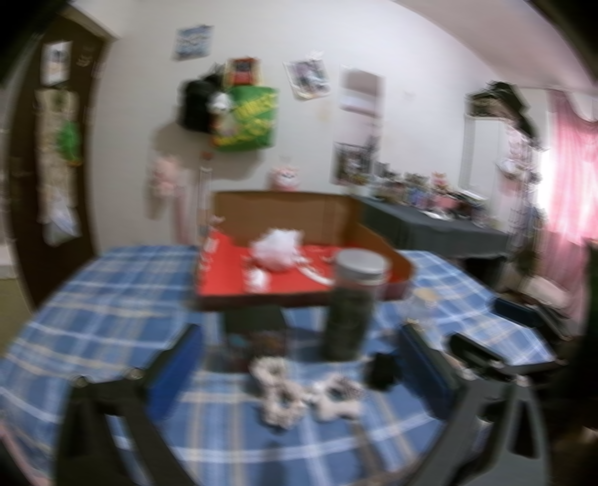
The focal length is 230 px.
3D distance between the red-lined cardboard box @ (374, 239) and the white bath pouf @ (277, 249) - 22 centimeters.
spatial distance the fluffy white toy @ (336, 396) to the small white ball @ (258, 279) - 23 centimeters.
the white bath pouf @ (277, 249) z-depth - 42 centimeters.
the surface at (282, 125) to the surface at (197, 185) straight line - 64 centimeters.
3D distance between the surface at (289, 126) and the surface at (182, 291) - 126 centimeters.
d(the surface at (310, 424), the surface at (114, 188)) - 169 centimeters.
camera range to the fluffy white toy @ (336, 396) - 20 centimeters.
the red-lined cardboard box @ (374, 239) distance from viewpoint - 49 centimeters.
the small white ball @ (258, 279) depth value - 38 centimeters.
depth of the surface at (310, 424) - 18 centimeters.
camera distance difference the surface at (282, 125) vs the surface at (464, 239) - 20 centimeters.
